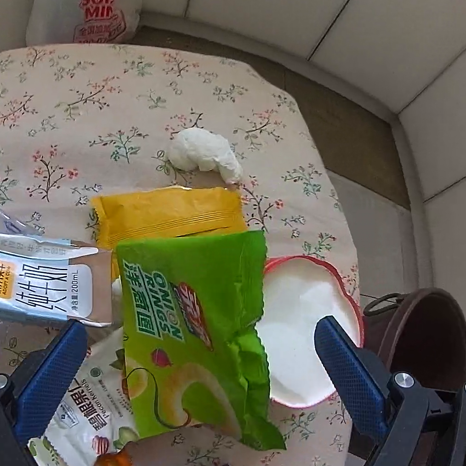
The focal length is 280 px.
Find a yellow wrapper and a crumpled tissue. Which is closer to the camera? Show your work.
Yellow wrapper: pixel (170, 215), depth ≈ 22.6 cm
Crumpled tissue: pixel (204, 153), depth ≈ 25.7 cm
Depths: 22.6 < 25.7
Closer: yellow wrapper
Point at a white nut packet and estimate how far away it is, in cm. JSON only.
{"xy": [89, 417], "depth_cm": 15.0}
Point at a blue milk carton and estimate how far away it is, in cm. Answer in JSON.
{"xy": [18, 282], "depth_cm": 14.3}
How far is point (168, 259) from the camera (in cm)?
12.9
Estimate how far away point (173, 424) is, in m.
0.155
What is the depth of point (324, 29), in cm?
58.7
